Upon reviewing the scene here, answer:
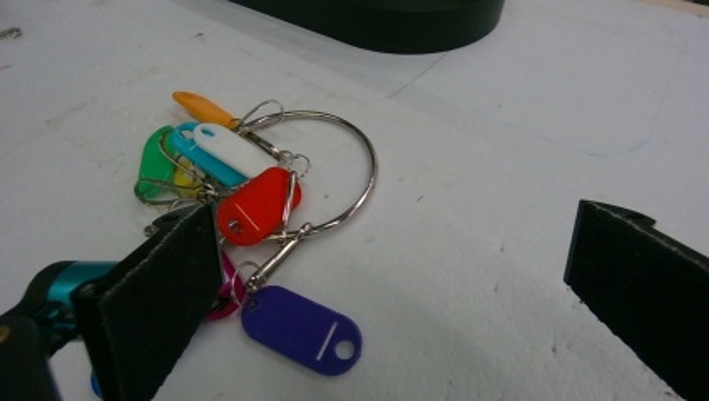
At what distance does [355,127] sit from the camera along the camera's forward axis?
0.203 m

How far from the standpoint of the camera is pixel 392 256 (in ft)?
0.508

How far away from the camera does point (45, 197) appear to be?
0.180m

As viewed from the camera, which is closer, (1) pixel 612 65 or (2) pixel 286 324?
(2) pixel 286 324

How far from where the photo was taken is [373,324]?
137 millimetres

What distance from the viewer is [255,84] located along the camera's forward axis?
23.7 centimetres

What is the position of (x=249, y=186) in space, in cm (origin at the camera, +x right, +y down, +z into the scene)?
(-4.4, -0.6, 15.4)

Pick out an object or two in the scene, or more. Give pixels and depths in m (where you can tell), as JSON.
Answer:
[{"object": "big metal ring", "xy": [340, 172]}, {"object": "purple tag", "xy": [303, 328], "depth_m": 0.132}, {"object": "red tag", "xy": [255, 204], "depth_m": 0.149}]

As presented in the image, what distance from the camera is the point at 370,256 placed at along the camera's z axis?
0.509 ft

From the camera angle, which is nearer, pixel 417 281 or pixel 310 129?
pixel 417 281

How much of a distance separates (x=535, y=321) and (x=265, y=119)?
0.545 feet

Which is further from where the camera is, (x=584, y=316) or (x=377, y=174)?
(x=377, y=174)

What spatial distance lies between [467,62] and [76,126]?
0.250 meters

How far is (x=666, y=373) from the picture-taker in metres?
0.068

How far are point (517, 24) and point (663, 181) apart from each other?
0.537ft

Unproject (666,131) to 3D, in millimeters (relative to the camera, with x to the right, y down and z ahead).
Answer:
(173, -38, 200)

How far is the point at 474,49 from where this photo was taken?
257 mm

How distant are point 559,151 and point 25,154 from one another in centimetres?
29.2
